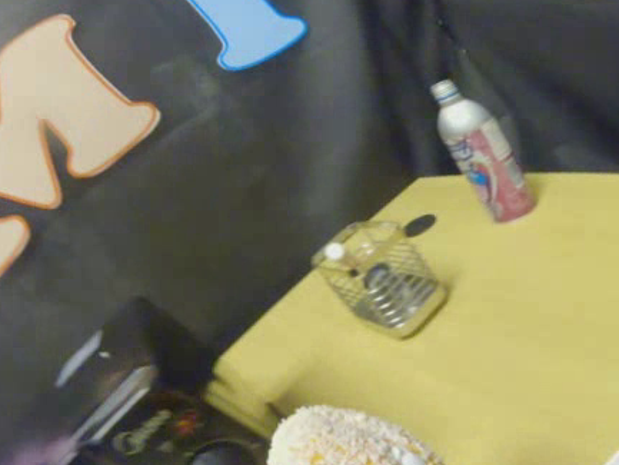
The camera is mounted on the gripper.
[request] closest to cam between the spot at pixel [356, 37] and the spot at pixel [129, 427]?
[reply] spot at pixel [129, 427]
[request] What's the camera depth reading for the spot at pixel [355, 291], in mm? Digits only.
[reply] 416
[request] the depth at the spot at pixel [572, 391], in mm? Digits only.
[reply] 260
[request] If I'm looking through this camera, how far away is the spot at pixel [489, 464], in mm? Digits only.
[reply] 244
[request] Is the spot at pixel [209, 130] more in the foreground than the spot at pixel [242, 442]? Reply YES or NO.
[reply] NO
